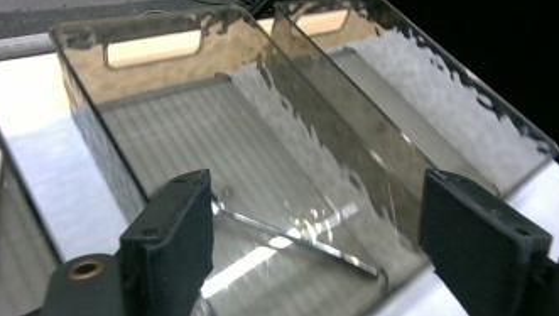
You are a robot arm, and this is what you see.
(1) Is the spot at pixel (90, 234) farther from the camera than the spot at pixel (412, 53), or is it the other way around?
Solution: The spot at pixel (412, 53)
(2) the spot at pixel (215, 24) further from lens than the spot at pixel (238, 218)
Answer yes or no.
Solution: Yes
(3) How far do you reckon the spot at pixel (90, 234) is from the spot at pixel (532, 215), in centimeters?
Solution: 41.6cm
(4) For the log: distance between the spot at pixel (412, 53) and the spot at pixel (215, 24), in centimeters?
Solution: 22.6cm
